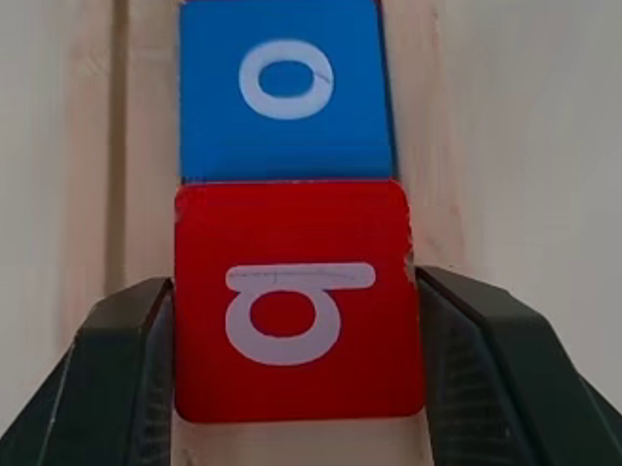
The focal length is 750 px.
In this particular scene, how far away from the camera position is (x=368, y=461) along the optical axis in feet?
0.335

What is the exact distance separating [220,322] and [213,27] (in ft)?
0.145

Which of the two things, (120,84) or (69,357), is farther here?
(120,84)

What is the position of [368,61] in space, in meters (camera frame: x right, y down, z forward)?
(0.008, -0.025, 0.109)

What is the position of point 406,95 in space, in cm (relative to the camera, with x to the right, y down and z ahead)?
(1.5, -2.2, 11.9)

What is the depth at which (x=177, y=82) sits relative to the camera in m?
0.116

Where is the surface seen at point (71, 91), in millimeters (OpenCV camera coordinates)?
(-38, -22, 116)

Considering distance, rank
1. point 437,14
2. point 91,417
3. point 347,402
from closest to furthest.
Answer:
point 91,417 → point 347,402 → point 437,14

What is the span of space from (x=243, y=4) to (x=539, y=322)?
62mm

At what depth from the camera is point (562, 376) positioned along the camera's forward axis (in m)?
0.072

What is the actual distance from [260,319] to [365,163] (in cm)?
2.8

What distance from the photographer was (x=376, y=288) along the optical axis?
9.5cm

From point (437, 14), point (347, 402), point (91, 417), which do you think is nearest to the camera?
point (91, 417)

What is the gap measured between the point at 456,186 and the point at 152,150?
0.048 m

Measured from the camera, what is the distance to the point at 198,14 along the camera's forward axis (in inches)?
4.29

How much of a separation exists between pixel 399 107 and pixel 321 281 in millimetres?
38

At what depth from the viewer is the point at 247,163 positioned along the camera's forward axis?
10.5cm

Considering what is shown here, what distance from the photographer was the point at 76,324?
10.7 cm

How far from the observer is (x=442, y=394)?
0.295 feet

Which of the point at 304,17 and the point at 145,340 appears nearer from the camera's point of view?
the point at 145,340

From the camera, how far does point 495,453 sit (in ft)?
0.225

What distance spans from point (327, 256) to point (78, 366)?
34mm
